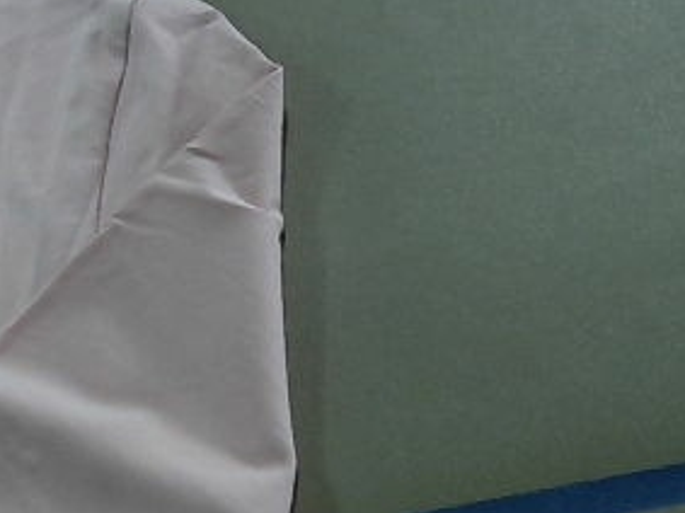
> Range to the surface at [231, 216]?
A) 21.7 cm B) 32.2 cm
B
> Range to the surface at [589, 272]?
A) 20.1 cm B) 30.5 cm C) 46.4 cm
B
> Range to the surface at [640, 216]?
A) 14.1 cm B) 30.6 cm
B
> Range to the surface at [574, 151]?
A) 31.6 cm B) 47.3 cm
A
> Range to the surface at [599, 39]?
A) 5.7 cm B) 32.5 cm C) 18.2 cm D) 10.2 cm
B
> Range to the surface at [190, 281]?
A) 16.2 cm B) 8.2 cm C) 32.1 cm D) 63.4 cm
C
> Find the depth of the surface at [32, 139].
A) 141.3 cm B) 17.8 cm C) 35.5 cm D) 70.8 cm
C
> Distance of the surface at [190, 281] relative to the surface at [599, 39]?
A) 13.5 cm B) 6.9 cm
A
